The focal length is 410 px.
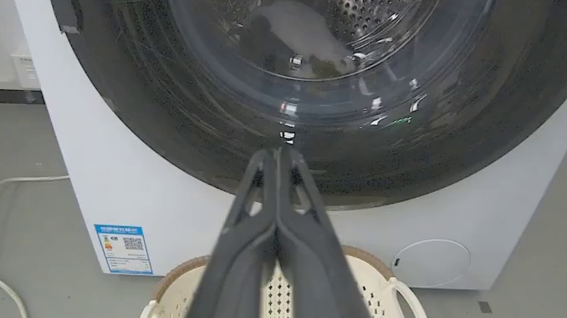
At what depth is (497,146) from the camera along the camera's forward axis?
15.90 inches

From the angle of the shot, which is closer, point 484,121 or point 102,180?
point 484,121

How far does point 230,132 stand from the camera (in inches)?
17.58

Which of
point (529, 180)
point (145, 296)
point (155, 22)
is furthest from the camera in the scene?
point (145, 296)

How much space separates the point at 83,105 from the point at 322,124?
27.2 centimetres

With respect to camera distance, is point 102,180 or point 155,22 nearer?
point 155,22

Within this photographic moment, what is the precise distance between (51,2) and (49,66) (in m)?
0.096

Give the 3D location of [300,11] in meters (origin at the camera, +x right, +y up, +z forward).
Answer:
(0.018, 0.160, 0.433)

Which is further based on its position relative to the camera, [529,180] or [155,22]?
[529,180]

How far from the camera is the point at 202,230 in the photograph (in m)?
0.575

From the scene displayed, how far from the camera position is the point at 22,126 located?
1020mm

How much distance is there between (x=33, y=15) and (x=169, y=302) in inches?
13.93

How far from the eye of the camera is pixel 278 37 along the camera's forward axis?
17.67 inches

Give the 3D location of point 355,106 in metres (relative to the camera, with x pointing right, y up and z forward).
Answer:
(0.081, 0.060, 0.465)

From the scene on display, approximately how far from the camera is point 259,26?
440mm

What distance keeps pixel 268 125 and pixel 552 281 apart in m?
0.586

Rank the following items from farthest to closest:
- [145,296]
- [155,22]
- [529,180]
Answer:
[145,296] → [529,180] → [155,22]

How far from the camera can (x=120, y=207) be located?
0.553m

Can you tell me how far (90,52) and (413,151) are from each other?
34.2 centimetres

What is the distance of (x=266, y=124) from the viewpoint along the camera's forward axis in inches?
18.08

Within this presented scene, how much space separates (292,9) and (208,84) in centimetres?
12.2

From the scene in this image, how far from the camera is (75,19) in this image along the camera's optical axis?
0.357 m

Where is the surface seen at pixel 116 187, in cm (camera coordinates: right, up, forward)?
(-21.7, -3.7, 53.0)
